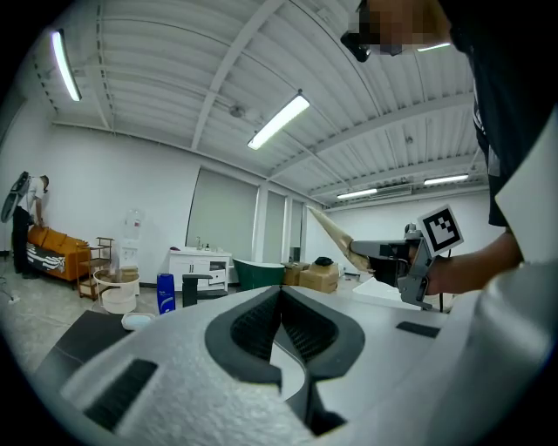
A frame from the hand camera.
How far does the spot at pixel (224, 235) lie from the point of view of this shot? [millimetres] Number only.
2924

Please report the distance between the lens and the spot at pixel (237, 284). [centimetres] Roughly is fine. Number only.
283

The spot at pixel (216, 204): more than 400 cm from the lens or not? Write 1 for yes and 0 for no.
0

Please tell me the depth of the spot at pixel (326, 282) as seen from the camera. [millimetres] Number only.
2611

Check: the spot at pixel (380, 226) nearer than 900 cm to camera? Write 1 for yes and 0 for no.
1

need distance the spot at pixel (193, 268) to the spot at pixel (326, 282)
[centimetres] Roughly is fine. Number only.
259

